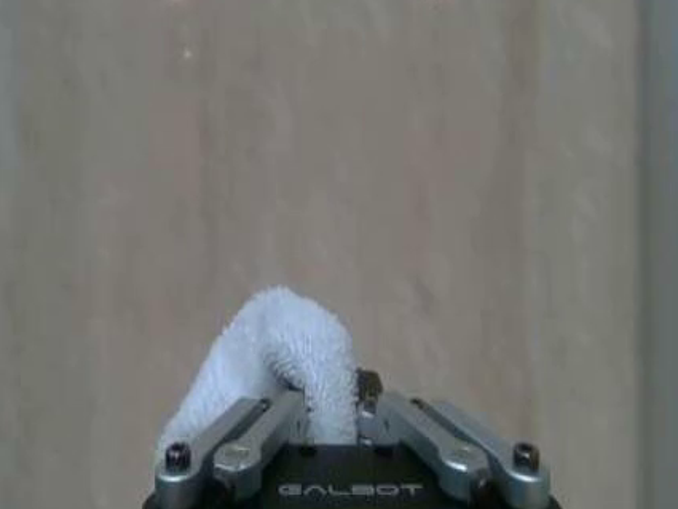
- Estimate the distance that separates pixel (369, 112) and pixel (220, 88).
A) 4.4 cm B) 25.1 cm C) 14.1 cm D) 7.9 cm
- D) 7.9 cm
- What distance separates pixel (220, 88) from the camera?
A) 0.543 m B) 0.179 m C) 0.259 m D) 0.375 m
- C) 0.259 m
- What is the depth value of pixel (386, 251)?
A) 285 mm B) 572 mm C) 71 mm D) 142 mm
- A) 285 mm
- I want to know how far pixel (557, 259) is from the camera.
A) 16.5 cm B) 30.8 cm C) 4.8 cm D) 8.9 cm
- B) 30.8 cm
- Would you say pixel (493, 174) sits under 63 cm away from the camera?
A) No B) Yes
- B) Yes
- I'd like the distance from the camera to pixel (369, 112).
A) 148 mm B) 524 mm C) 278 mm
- C) 278 mm
